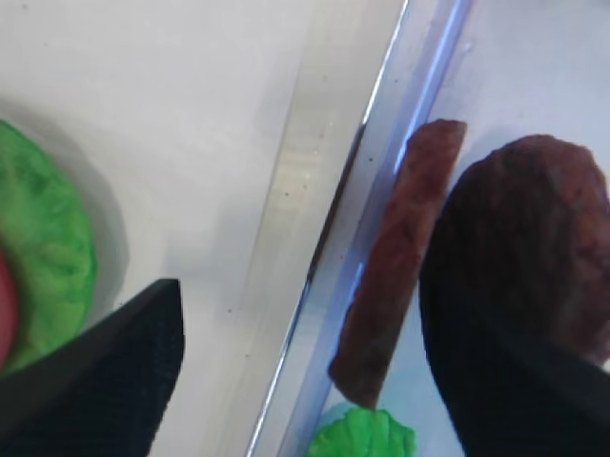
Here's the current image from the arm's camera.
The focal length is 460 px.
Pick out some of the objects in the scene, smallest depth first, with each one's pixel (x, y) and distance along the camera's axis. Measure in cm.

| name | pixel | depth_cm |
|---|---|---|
| dark brown meat | [373, 323] | 11.2 |
| dark brown meat | [525, 230] | 13.1 |
| red tomato | [9, 303] | 15.8 |
| green lettuce | [47, 243] | 16.3 |
| clear plastic bin | [509, 69] | 18.9 |
| green broccoli | [362, 432] | 19.7 |

